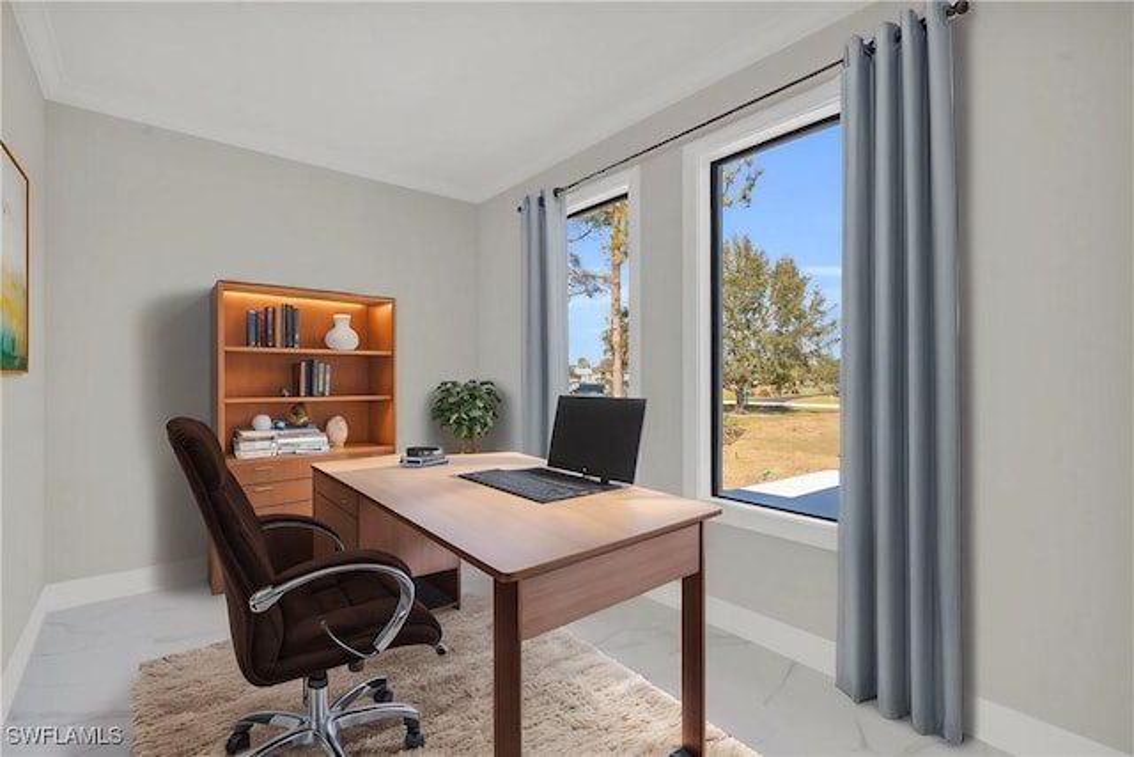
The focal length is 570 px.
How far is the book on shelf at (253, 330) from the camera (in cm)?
336.5
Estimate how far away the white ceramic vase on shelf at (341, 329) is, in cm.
370.7
